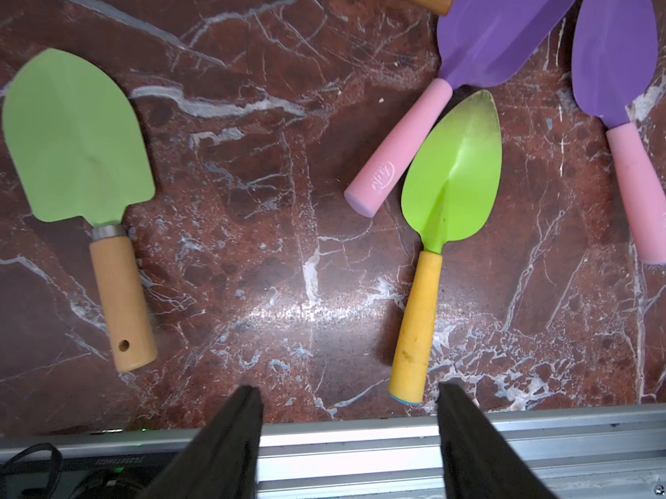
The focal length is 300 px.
<question>Sweeping a vertical line from the image's left edge toward its right, would it reach the wooden-handled green shovel at (73, 137) before the pink handle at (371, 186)?</question>
<answer>yes</answer>
<question>If a person looks straight into the lens, is the pink handle on their left side relative to the wooden-handled green shovel at (73, 137)?</question>
<answer>yes</answer>
<question>If this photo were placed immediately to the right of another photo, would the purple shovel at (616, 50) be closer to the join than to this photo's outer edge?</question>
<answer>no</answer>
<question>If you kept only the pixel columns with index below width / 2, would the purple shovel at (616, 50) still be visible?</question>
<answer>no</answer>
